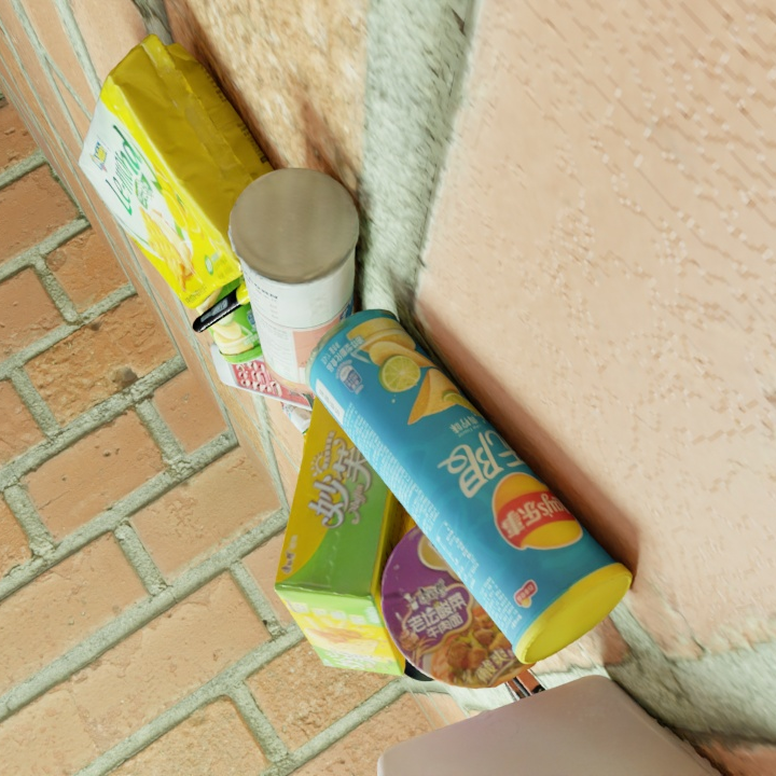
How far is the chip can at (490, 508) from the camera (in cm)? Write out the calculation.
Opposite edges: (323, 339), (591, 631)
True size across the view ≈ 22.0 cm
Apparent size = sqrt((591 - 323)^2 + (631 - 339)^2) = 396 px
Focal length ≈ 990 px
Distance = focal length * true size / apparent size = 990 * 22.0 / 396 = 55.0 cm
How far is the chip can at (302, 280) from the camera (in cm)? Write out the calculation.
Opposite edges: (297, 168), (297, 393)
True size across the view ≈ 14.6 cm
Apparent size = 393 - 168 = 225 px
Distance = focal length * true size / apparent size = 990 * 14.6 / 225 = 64.2 cm
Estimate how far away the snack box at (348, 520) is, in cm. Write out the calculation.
Opposite edges: (325, 408), (325, 664)
True size across the view ≈ 19.4 cm
Apparent size = 664 - 408 = 256 px
Distance = focal length * true size / apparent size = 990 * 19.4 / 256 = 75.0 cm
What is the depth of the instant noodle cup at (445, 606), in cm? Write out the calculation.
Opposite edges: (398, 540), (510, 681)
True size across the view ≈ 12.2 cm
Apparent size = sqrt((510 - 398)^2 + (681 - 540)^2) = 180 px
Distance = focal length * true size / apparent size = 990 * 12.2 / 180 = 67.1 cm
